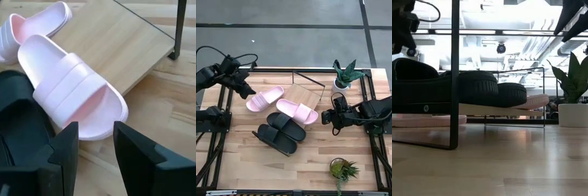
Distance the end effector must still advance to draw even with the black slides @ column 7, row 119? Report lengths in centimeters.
18 cm

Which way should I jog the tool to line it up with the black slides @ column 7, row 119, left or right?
left

